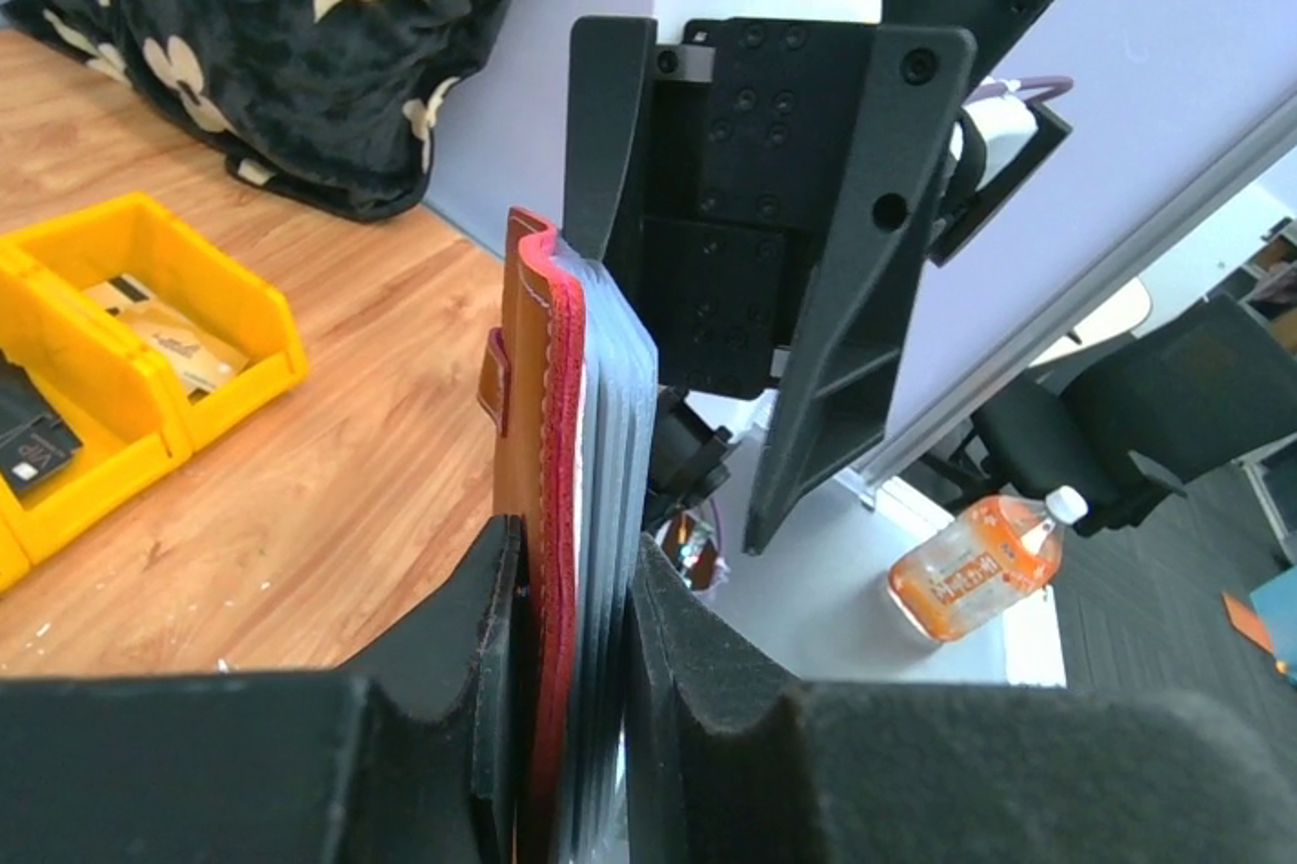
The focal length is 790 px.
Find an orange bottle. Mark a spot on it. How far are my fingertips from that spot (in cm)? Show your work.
Where the fingertips would meet: at (581, 533), depth ≈ 14.9 cm
Orange bottle: at (986, 562), depth ≈ 74.4 cm
Forward = object depth - fingertip depth = 74.4 - 14.9 = 59.5 cm
Right of the fingertips ≈ 38.3 cm
Down from the fingertips ≈ 10.3 cm
Total distance = √(forward² + right² + down²) = √(59.5² + 38.3² + 10.3²) = 71.5 cm
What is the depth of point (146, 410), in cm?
50.5
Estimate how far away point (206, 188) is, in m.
0.738
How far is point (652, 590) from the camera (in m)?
0.106
